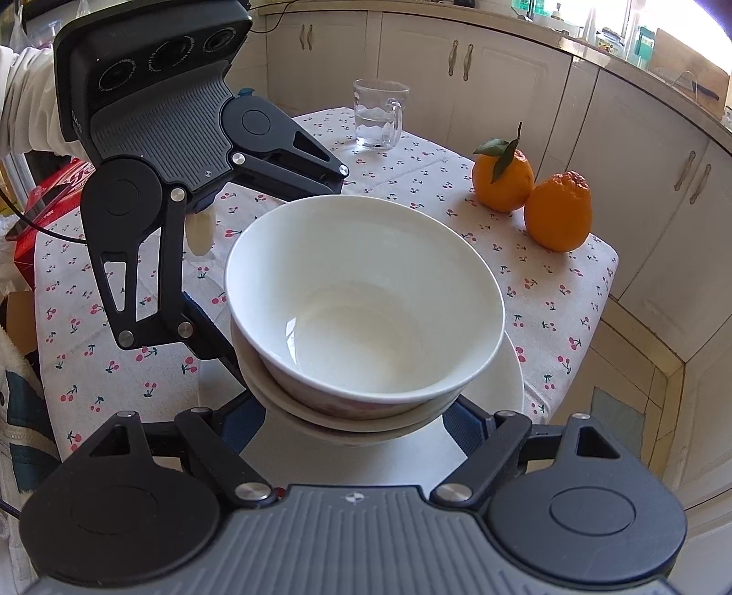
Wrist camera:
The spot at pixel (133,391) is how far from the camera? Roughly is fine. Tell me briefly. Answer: The camera is 8 inches from the spot at pixel (133,391).
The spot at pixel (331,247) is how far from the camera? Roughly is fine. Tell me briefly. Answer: The camera is 6 inches from the spot at pixel (331,247).
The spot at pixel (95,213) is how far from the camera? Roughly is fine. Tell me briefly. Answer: The camera is 4 inches from the spot at pixel (95,213).
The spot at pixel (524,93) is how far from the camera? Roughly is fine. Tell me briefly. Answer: The camera is 32 inches from the spot at pixel (524,93).
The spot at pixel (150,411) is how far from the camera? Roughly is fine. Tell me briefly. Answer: The camera is 8 inches from the spot at pixel (150,411).
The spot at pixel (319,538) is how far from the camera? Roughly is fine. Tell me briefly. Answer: The camera is 2 inches from the spot at pixel (319,538).
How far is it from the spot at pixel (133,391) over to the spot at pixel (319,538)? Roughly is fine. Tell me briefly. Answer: Approximately 9 inches.
